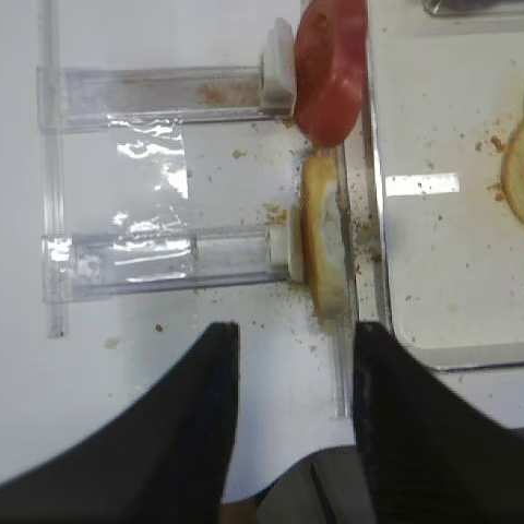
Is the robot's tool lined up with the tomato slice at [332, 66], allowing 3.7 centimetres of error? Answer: No.
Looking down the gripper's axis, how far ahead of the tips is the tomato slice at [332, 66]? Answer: 7.8 inches.
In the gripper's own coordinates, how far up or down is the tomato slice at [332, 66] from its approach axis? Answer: Up 2.0 inches.
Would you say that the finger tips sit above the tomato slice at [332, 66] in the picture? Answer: No.
